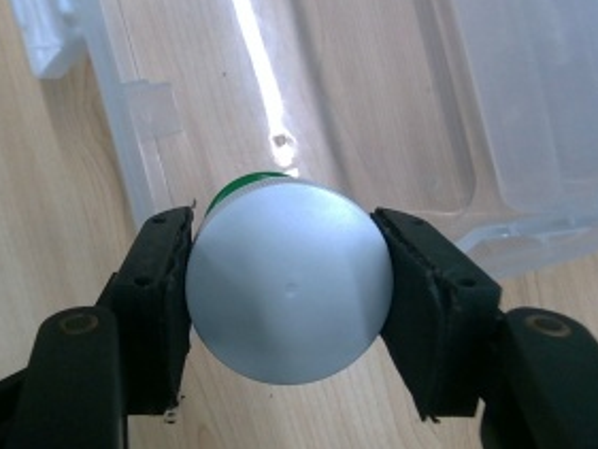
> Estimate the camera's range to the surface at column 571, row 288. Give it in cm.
29.9
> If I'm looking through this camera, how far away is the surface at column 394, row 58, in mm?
272
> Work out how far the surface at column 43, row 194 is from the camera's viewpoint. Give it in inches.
9.3
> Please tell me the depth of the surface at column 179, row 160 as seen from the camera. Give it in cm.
25.0
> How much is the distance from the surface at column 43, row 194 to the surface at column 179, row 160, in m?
0.077
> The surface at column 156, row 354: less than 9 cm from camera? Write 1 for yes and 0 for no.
1
